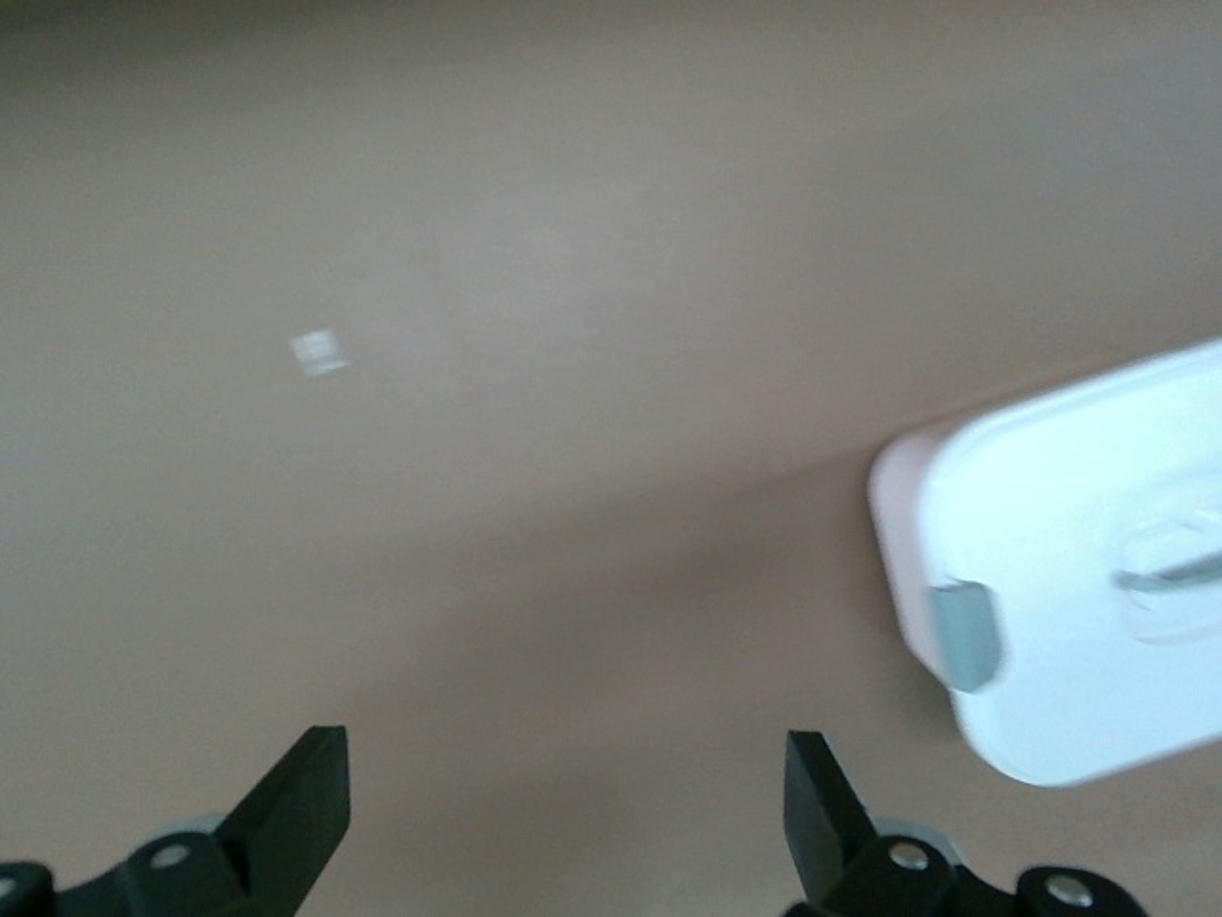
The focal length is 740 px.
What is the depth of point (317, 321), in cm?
51.6
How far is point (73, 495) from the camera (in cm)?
51.8
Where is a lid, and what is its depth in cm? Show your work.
Position in the image: (1072, 511)
Endpoints: (1070, 388), (1070, 782)
Apparent size = 782 − 388 = 394 px
True size ≈ 25.8 cm
Distance from the camera = focal length × true size / apparent size = 740 × 25.8 / 394 = 48.5 cm
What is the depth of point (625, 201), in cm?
52.2
